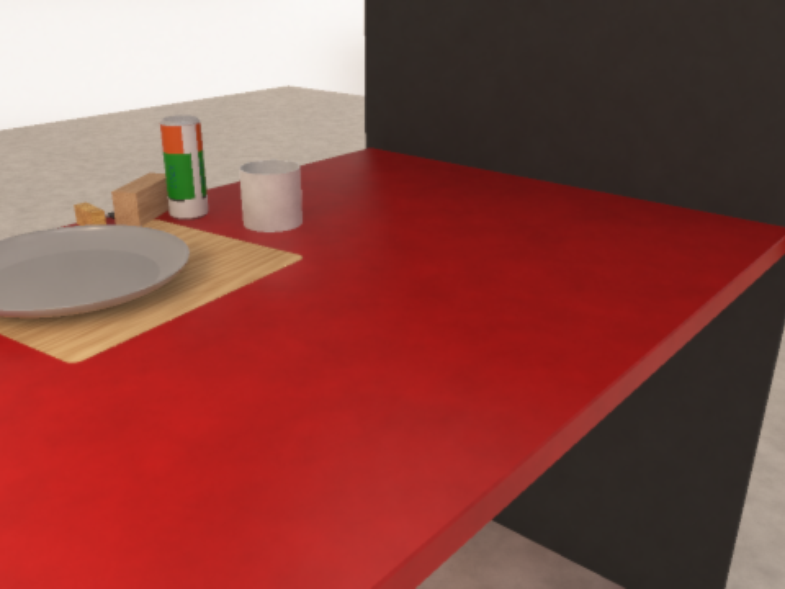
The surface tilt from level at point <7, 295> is 0°.
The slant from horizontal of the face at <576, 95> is 90°.
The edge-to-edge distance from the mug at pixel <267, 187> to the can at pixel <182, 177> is 4.8 cm.
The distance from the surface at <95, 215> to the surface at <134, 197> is 5.5 cm.
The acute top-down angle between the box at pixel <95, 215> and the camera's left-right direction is 45°.
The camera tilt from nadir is 67°.
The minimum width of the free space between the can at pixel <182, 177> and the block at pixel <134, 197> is 1.3 cm.
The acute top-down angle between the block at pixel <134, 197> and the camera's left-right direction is 78°.
